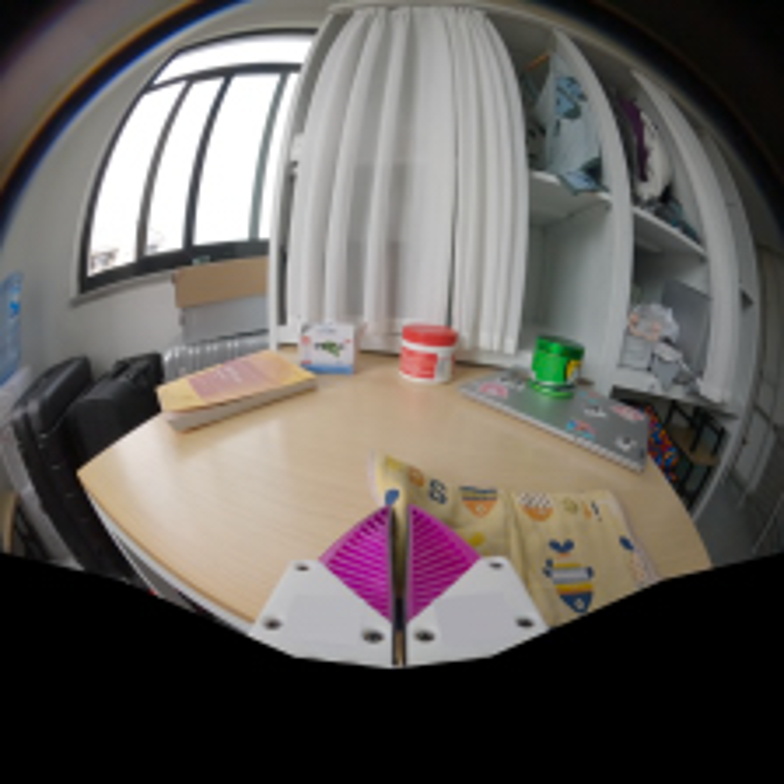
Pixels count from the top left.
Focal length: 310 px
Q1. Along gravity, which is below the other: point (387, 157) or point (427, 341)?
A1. point (427, 341)

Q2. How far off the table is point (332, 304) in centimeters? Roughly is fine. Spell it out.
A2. twelve centimetres

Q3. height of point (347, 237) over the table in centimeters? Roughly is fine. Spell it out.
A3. twenty-five centimetres

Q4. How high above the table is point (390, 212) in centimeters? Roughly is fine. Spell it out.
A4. thirty-one centimetres

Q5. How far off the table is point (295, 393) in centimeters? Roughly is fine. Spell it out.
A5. zero centimetres

